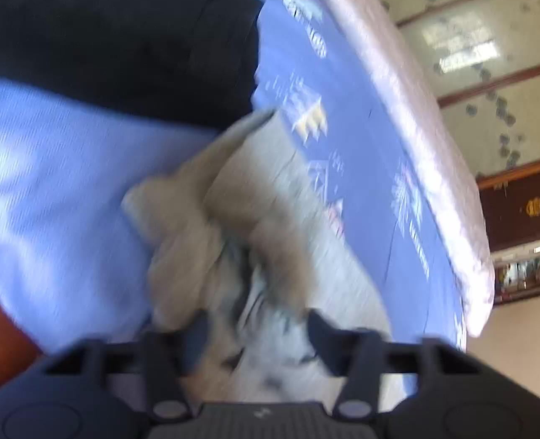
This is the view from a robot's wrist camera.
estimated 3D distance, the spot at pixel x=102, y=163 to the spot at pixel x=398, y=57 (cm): 123
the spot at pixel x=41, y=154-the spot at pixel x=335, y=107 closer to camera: spot at pixel x=41, y=154
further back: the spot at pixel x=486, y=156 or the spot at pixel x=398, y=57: spot at pixel x=486, y=156
